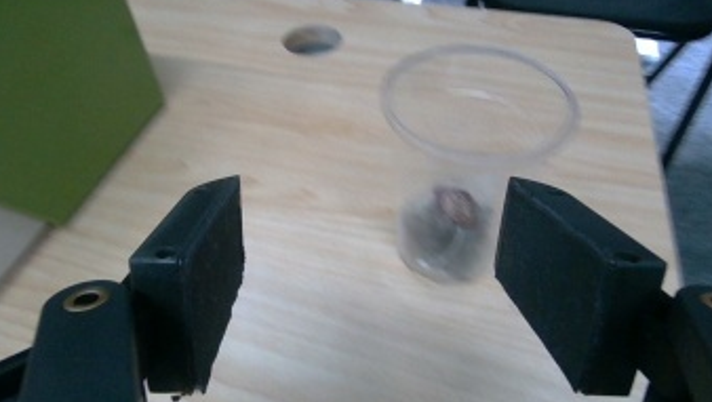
What distance is the bench near (302, 150) from the camera at in inches? Reply in plain English. Answer: The range from the camera to the bench near (302, 150) is 11.5 in.
From where the camera sits, does the surface at (472, 72) lie nearer than the surface at (97, 308)? Answer: no
The surface at (333, 28) is less than 30 in from camera, true? Answer: yes
Which of the surface at (308, 259) and the surface at (578, 346) is the camera farther from? Reply in plain English. Answer: Between the surface at (308, 259) and the surface at (578, 346), the more distant from the lens is the surface at (308, 259).
From where this photo was taken, how far away is the surface at (64, 184) in inches? Reply in plain English. Answer: The camera depth at the surface at (64, 184) is 9.6 in.
How far away from the viewer does the surface at (373, 201) sit in inches? Reply in plain English. Answer: The camera's distance to the surface at (373, 201) comes out to 10.3 in.
